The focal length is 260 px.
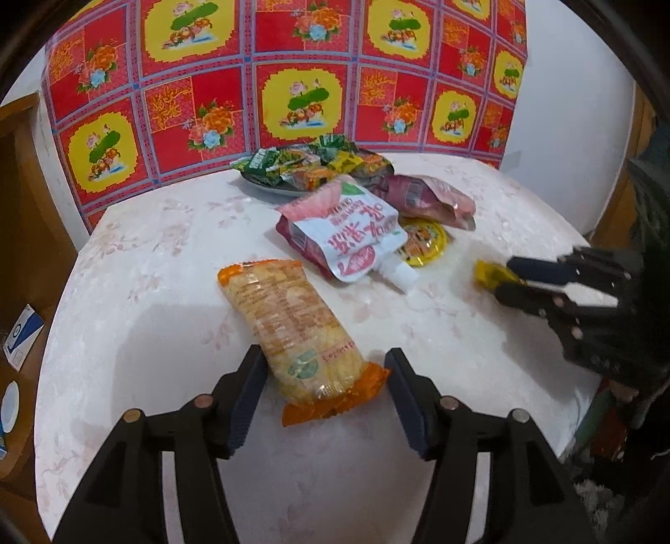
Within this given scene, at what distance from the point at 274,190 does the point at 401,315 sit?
0.15m

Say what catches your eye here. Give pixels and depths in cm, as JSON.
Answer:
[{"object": "small yellow snack packet", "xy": [487, 272], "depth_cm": 16.2}, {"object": "yellow jelly cup", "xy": [423, 244], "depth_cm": 17.1}, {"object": "white round table", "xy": [146, 293], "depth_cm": 15.2}, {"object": "white spouted pouch", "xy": [355, 234], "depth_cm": 15.7}, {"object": "pink bag", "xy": [431, 201], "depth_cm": 15.9}, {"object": "dark plate", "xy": [268, 188], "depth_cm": 21.7}]

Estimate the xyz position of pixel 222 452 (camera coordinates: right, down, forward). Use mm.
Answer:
(-31, 50, 60)

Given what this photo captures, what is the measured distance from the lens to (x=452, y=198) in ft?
0.55

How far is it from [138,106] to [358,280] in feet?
1.12

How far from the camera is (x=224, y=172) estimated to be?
29.5 centimetres

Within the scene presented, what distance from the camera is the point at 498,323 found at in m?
0.14

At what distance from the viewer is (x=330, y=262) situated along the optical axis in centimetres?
14.9

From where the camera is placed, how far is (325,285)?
162 millimetres

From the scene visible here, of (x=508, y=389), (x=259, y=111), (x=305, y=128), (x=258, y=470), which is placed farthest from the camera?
(x=305, y=128)

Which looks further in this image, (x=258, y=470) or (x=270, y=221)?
(x=270, y=221)

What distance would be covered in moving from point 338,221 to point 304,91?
25.4 centimetres

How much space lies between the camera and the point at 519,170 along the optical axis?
517mm

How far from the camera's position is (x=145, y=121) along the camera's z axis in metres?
0.22

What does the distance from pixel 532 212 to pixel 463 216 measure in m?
0.21

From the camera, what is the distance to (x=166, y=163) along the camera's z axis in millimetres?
274

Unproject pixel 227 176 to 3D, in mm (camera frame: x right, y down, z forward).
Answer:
(-120, -135, 283)

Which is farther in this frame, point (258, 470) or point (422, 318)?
point (422, 318)
